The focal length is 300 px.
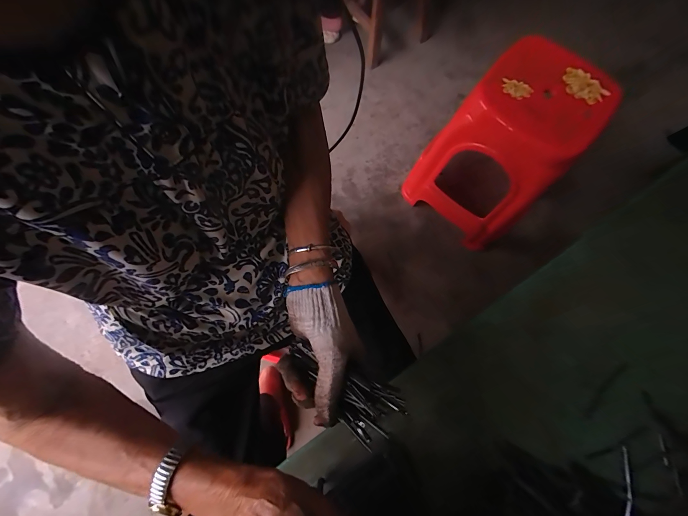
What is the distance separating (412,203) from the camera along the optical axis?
107.3 centimetres

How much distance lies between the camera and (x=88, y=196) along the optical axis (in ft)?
0.598

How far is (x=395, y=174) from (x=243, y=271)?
3.029 feet

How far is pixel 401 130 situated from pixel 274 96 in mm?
1066

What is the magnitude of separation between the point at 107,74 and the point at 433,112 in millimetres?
1344

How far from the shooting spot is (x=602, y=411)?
393mm

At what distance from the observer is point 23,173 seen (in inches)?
5.81

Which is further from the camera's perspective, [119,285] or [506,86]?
[506,86]

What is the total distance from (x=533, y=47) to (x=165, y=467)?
40.62 inches

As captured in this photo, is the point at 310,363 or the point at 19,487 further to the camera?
the point at 19,487

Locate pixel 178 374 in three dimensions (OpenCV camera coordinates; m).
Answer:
(-0.232, 0.162, 0.415)

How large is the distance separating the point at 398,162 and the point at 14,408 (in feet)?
3.810

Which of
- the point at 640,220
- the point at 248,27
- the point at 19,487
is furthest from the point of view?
the point at 19,487

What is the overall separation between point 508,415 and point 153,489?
400 millimetres

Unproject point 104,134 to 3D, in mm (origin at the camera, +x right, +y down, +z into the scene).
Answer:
(-131, -68, 162)

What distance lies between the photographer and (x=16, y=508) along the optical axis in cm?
85.9

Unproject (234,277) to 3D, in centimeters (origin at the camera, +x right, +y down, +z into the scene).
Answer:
(-12.8, 2.2, 34.6)

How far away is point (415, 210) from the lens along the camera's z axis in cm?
108.5

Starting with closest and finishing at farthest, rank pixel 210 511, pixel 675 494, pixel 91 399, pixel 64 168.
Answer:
pixel 64 168 < pixel 210 511 < pixel 91 399 < pixel 675 494

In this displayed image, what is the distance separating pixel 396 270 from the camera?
1.035m

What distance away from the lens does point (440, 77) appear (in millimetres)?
1299

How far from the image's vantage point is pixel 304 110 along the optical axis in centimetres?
32.9

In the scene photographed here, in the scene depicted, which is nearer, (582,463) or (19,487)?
(582,463)
